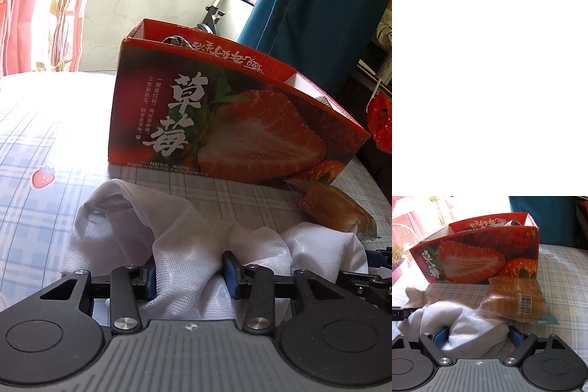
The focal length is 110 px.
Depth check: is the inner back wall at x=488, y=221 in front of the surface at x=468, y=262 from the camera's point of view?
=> no
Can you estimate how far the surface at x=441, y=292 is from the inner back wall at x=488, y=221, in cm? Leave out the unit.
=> 28.6
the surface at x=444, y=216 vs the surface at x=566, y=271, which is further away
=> surface at x=444, y=216
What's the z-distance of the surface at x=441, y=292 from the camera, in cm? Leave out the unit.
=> 27.5
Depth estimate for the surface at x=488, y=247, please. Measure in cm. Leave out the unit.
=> 18.6
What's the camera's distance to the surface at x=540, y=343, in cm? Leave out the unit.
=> 8.2
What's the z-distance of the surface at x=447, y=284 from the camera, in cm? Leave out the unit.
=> 29.4
